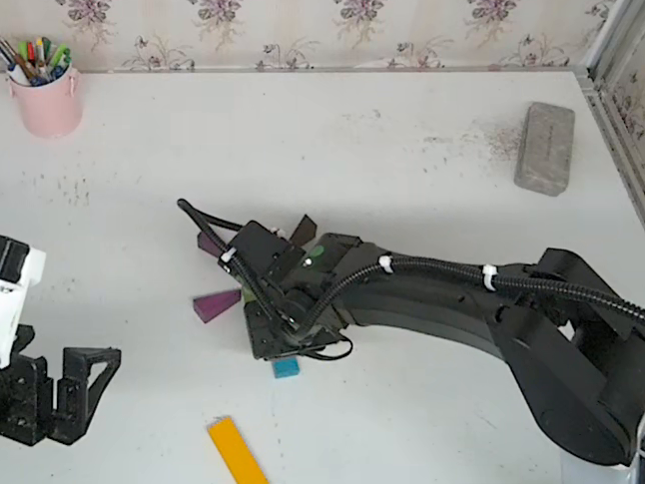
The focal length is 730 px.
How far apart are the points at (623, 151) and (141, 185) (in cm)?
77.3
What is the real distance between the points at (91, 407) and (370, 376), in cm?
44.9
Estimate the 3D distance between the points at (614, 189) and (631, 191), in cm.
3.8
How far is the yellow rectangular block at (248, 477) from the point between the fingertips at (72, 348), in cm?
31.6
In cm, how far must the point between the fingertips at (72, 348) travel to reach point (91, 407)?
7.8
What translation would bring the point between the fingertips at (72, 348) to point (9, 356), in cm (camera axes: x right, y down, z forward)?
-2.2, -2.3, -10.3
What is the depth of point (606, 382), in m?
0.492
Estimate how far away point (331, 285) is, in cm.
63.5
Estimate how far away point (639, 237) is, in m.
1.038
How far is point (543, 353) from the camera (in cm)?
48.2
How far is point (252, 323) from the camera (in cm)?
82.5
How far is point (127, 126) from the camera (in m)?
1.154
